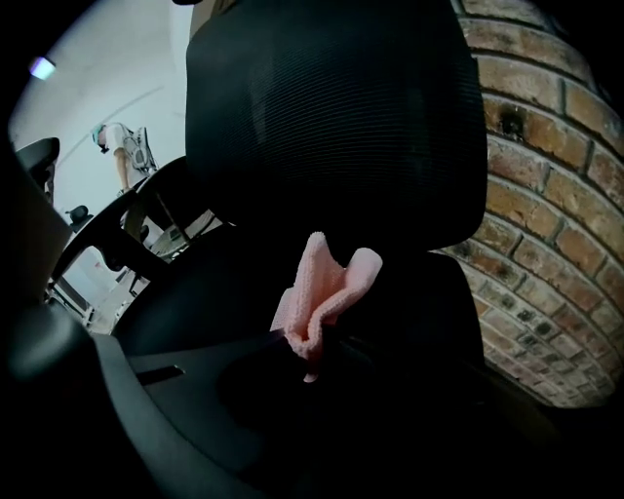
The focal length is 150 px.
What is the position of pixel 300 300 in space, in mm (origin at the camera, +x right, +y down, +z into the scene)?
(-10, 37, 99)

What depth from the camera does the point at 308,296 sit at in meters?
0.101

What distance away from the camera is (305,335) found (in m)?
0.092

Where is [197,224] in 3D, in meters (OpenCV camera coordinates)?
(-0.563, -0.109, 0.593)

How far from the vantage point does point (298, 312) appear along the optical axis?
9.6 centimetres

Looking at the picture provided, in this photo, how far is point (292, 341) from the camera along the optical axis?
0.083 metres

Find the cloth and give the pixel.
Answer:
(323, 290)

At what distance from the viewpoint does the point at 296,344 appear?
0.082m

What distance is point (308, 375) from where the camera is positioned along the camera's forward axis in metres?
0.095

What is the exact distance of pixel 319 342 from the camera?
8.7cm

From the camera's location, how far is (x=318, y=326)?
0.303 feet
